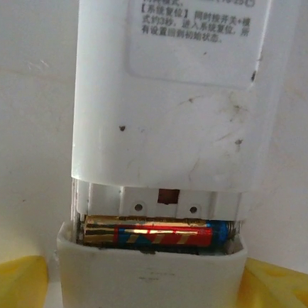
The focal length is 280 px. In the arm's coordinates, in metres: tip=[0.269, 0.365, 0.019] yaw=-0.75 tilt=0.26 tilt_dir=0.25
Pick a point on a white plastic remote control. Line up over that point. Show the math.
White plastic remote control: at (172, 106)
Spot straight below the gripper: (139, 270)
Error right in the image ≈ 0.005 m
Error up in the image ≈ 0.054 m
Image right, in the arm's axes = (cos(yaw), sin(yaw)) = (cos(-0.75), sin(-0.75)) = (0.732, -0.682)
Image up, in the arm's axes = (-sin(yaw), cos(yaw)) = (0.682, 0.732)
Move = error right × image right + error up × image up = 0.005 × (0.732, -0.682) + 0.054 × (0.682, 0.732) = (0.040, 0.036) m
Target = tip + move = (0.269, 0.365) + (0.040, 0.036) = (0.309, 0.401) m
Distance to move = √(0.040² + 0.036²) = 0.054 m
Already lined up (within 0.02 m)? 0.054 ≥ 0.02, so no
